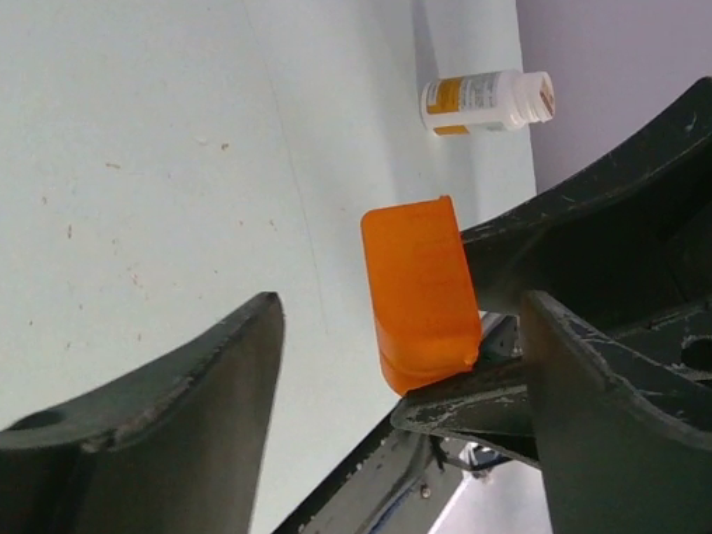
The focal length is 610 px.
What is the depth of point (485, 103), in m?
0.495
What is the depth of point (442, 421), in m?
0.165
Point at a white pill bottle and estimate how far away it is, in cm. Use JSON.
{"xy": [485, 100], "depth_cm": 49.4}
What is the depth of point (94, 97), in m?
0.277
